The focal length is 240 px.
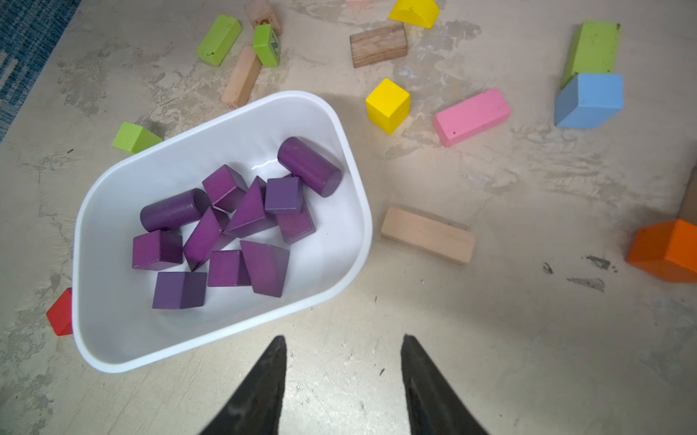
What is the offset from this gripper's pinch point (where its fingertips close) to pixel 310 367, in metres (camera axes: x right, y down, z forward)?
(-0.031, 0.074, 0.121)

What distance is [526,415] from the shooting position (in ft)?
0.594

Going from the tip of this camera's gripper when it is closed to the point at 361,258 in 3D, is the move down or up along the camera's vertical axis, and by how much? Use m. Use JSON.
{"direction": "up", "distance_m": 0.024}

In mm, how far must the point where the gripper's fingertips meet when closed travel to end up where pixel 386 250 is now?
141

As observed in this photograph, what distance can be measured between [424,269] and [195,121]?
1.041 feet

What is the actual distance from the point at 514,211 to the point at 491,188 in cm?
2.6

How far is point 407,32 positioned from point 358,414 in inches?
14.40

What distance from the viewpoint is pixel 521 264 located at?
8.10 inches

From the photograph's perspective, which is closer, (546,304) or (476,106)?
(546,304)

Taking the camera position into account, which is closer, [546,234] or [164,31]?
[546,234]

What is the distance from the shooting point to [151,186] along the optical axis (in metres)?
0.249

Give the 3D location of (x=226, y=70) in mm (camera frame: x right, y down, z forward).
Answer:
(-155, -179, 322)

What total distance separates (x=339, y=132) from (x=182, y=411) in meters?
0.276

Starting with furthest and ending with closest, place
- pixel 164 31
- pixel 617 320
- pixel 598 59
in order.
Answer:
1. pixel 164 31
2. pixel 598 59
3. pixel 617 320

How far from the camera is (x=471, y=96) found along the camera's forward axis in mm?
250

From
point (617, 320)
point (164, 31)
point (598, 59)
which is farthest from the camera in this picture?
point (164, 31)

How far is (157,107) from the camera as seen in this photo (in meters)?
0.328

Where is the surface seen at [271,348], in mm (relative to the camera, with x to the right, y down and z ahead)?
(-26, 45, 88)

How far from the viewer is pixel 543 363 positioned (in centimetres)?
18.7

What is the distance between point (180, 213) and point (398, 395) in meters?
0.256

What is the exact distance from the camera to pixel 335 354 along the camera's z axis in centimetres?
21.5

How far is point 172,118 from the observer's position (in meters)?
0.318

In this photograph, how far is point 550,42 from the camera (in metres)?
0.249

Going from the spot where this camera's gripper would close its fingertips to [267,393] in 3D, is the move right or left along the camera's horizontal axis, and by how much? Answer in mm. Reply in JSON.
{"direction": "left", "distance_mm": 24}

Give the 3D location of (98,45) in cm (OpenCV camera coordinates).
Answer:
(-38.8, -25.1, 38.5)

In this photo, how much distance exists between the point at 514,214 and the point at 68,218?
1.669 feet
